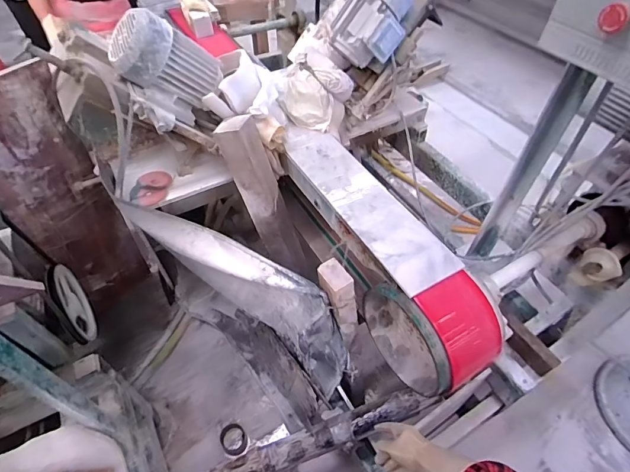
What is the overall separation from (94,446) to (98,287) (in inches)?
26.56

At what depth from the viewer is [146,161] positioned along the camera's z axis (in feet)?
3.732

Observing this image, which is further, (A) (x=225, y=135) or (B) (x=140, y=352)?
(B) (x=140, y=352)

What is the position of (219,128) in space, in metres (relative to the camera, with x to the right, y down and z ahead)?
(-0.237, -0.269, 0.945)

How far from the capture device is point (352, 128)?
1.193m

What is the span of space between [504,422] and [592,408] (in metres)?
0.320

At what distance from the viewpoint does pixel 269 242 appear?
45.54 inches

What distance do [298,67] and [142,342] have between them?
1156 mm

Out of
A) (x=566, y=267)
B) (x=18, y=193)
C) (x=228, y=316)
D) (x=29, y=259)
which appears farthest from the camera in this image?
(x=228, y=316)

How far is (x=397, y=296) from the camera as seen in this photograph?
78.1 cm

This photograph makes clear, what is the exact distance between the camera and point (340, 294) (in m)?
0.788

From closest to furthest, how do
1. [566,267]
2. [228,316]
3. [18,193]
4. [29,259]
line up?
1. [29,259]
2. [18,193]
3. [566,267]
4. [228,316]

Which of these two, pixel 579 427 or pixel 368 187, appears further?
pixel 579 427

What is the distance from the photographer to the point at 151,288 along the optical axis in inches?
59.73

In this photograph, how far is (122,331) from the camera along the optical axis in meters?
1.448

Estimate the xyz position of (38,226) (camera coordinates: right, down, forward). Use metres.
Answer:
(-0.784, -0.026, 1.077)

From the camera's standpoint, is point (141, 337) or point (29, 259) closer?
point (29, 259)

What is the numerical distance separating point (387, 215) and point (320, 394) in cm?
59.8

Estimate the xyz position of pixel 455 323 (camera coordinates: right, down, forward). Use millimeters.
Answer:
(272, 169, 736)

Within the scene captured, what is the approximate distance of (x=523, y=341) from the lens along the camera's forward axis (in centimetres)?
102.2

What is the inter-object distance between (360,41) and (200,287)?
1022 mm

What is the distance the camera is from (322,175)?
968mm

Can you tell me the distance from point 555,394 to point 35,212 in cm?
176.9
